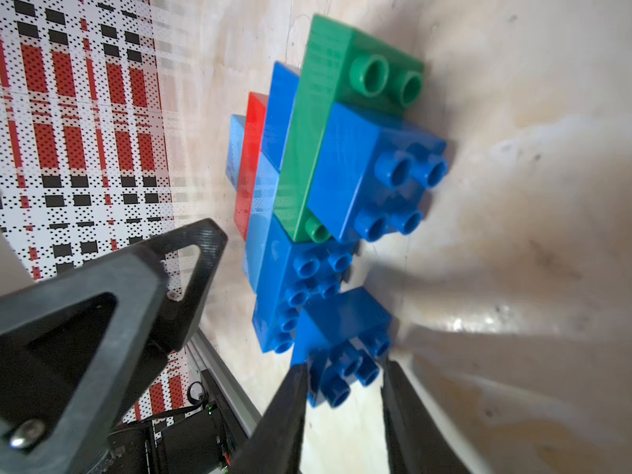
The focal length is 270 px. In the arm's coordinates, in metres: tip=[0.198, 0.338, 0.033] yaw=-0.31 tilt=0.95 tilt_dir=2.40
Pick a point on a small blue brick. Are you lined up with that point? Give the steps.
Small blue brick: pixel (341, 324)
Spot straight below the gripper: (342, 384)
Offset right in the picture ≈ -0.004 m
Offset up in the picture ≈ 0.019 m
Picture right, in the arm's axes = (cos(yaw), sin(yaw)) = (cos(-0.31), sin(-0.31)) = (0.952, -0.305)
Picture up, in the arm's axes = (-sin(yaw), cos(yaw)) = (0.305, 0.952)
Move = offset right · picture right + offset up · picture up = -0.004 · (0.952, -0.305) + 0.019 · (0.305, 0.952) = (0.002, 0.019) m
New position = tip + move = (0.198, 0.338) + (0.002, 0.019) = (0.200, 0.357) m
Distance to move = √(0.002² + 0.019²) = 0.019 m
Lined up (within 0.02 m)? 0.019 < 0.02, so yes
